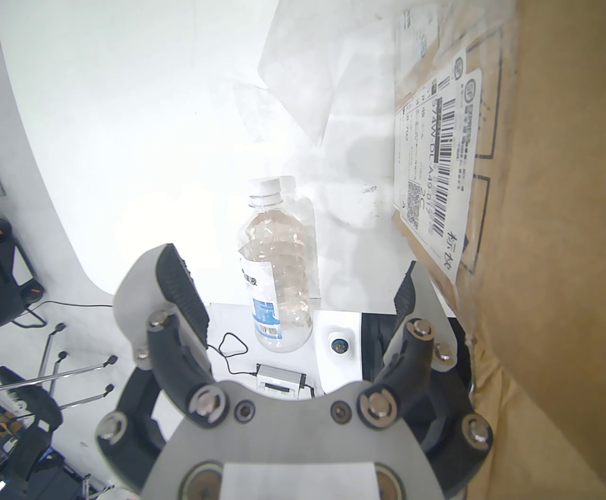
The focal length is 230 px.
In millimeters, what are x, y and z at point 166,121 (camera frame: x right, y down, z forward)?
(-134, -136, 228)

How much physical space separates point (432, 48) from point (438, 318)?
0.382ft

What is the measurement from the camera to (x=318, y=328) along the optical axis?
0.658 metres

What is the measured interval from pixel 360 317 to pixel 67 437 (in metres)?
3.931

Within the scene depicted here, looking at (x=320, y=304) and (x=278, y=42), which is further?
(x=320, y=304)

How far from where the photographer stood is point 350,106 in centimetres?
19.2

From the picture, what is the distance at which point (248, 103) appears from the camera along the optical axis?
0.208 metres

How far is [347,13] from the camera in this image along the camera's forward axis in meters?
0.166

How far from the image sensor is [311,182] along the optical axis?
0.741ft

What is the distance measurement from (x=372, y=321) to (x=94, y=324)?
171.4 centimetres

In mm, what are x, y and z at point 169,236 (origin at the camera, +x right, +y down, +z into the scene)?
(-163, -20, 289)

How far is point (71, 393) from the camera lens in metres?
1.838

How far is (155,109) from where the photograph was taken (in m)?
0.225

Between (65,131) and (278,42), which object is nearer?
(278,42)

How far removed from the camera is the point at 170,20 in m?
0.189

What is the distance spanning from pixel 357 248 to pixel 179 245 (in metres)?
0.223

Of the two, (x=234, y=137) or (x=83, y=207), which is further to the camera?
(x=83, y=207)

